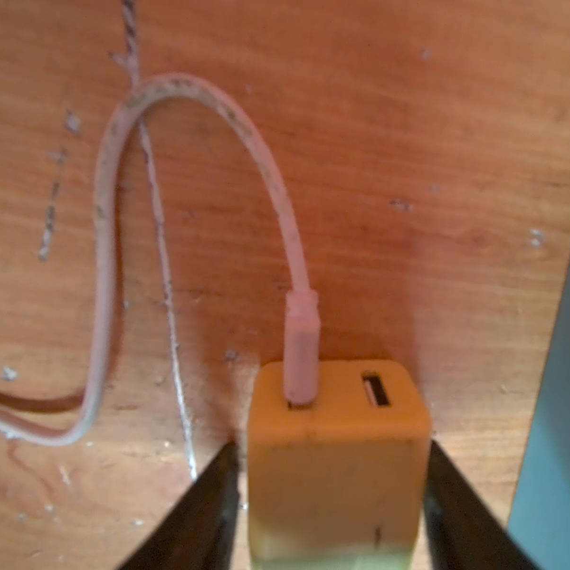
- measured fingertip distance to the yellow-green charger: 0.028 m
